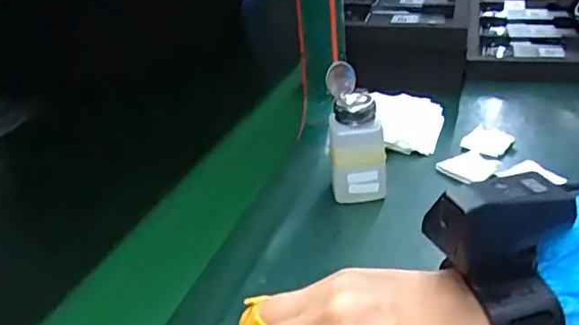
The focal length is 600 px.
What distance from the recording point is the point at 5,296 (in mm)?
1452

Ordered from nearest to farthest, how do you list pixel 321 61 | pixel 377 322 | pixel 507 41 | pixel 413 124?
pixel 377 322, pixel 321 61, pixel 413 124, pixel 507 41

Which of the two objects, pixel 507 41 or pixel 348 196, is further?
pixel 507 41

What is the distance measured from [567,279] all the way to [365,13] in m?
0.672

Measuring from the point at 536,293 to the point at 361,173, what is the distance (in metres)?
0.313

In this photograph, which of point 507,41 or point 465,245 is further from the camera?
point 507,41

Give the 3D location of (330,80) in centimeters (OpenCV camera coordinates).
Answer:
(3.8, -7.6, 54.9)

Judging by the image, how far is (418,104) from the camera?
0.737 m

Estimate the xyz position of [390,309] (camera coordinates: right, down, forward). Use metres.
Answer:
(0.043, 0.062, 0.250)

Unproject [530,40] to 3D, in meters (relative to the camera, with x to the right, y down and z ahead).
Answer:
(0.384, -0.194, 0.907)

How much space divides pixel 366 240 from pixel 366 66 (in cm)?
32.0

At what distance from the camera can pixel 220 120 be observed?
1.162 meters

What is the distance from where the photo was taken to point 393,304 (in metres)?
0.254

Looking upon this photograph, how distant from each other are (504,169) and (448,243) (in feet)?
1.254

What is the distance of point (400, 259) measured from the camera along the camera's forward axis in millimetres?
559

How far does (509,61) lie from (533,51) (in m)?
0.092

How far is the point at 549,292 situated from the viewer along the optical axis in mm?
266

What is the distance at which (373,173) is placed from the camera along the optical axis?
56.9cm

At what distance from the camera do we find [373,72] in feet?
2.672

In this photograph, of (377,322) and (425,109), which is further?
(425,109)

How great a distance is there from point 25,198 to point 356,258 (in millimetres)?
964

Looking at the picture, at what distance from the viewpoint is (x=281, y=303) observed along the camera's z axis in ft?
0.903

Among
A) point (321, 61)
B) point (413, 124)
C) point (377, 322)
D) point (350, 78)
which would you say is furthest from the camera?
point (413, 124)
